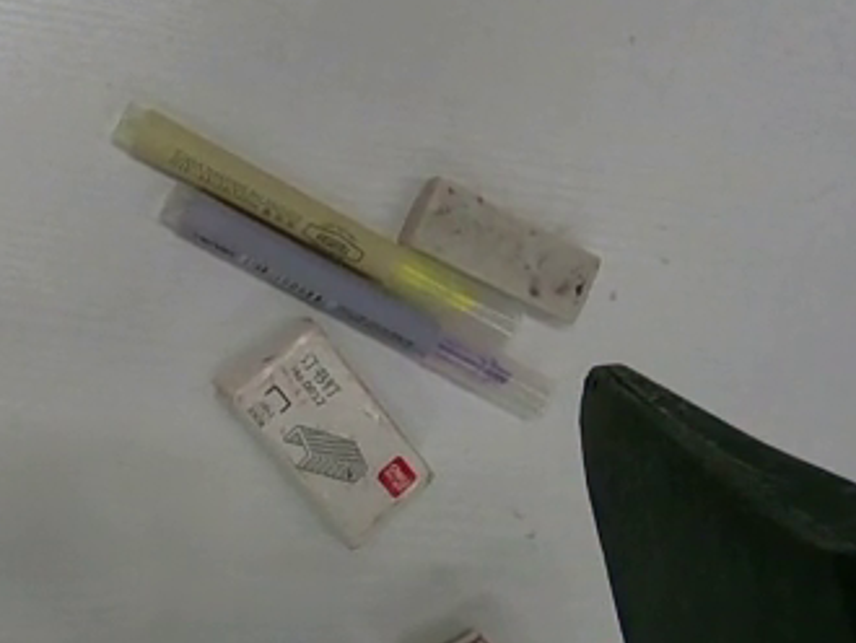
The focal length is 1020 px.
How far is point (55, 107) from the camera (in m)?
0.251
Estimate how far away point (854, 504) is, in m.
0.092
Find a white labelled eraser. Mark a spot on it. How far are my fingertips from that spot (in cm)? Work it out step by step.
Where the fingertips would meet: at (268, 380), depth ~ 14.9 cm
White labelled eraser: at (291, 390), depth ~ 25.6 cm
Forward = object depth - fingertip depth = 25.6 - 14.9 = 10.7 cm
Right of the fingertips ~ 0.2 cm
Down from the fingertips ~ 1.5 cm
Straight-line distance = sqrt(forward**2 + right**2 + down**2) = sqrt(10.7**2 + 0.2**2 + 1.5**2) = 10.8 cm
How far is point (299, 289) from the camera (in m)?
0.264
